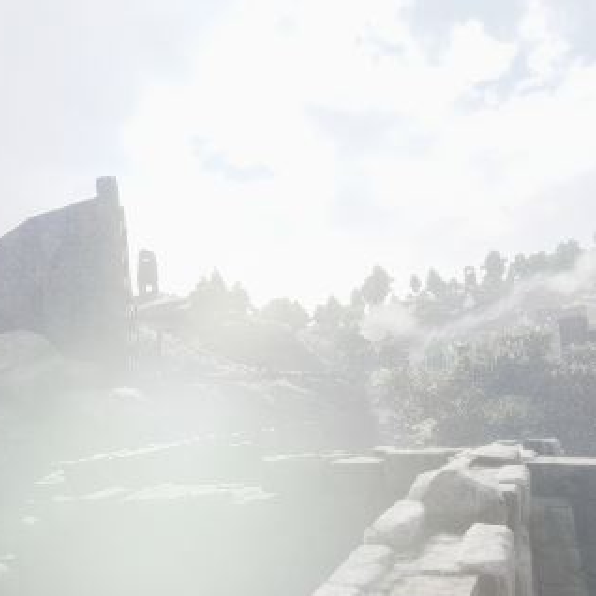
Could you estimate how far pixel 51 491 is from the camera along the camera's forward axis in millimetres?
12137

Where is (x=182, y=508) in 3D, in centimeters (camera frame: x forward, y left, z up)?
(766, 156, -285)

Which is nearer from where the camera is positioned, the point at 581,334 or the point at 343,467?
the point at 343,467

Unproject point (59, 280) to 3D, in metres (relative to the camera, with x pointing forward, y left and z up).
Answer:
(35.15, 14.67, 1.00)

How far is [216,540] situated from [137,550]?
1.33 metres

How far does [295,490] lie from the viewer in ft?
23.0

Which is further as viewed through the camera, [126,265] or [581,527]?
[126,265]

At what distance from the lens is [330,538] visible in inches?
271

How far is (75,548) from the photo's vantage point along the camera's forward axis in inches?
329

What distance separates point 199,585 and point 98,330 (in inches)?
1169

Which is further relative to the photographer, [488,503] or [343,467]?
[343,467]

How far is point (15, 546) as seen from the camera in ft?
38.2

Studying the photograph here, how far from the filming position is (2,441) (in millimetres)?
24275

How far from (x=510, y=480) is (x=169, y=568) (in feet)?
16.3

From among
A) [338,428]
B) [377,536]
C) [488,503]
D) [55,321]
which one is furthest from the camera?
[338,428]

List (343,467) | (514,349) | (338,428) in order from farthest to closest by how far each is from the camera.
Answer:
1. (338,428)
2. (514,349)
3. (343,467)

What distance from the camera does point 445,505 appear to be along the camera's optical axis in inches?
142

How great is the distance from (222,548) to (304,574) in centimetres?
115

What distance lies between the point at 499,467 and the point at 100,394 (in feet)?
86.0

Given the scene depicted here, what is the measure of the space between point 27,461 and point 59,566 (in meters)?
18.9

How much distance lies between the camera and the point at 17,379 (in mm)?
26860

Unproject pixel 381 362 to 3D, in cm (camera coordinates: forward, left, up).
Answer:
(7377, -953, -817)

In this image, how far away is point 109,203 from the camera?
36410mm
